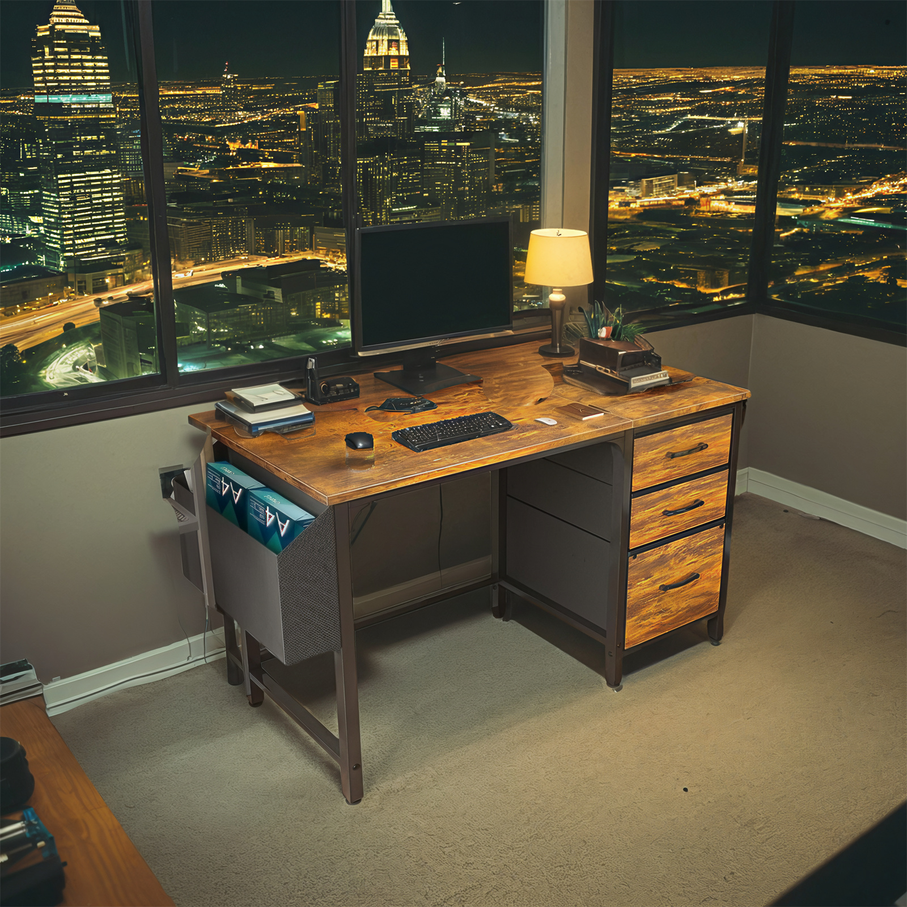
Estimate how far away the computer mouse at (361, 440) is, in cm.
220.3
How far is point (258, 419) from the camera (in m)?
2.430
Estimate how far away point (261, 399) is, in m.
2.492
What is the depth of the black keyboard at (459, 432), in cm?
239.8
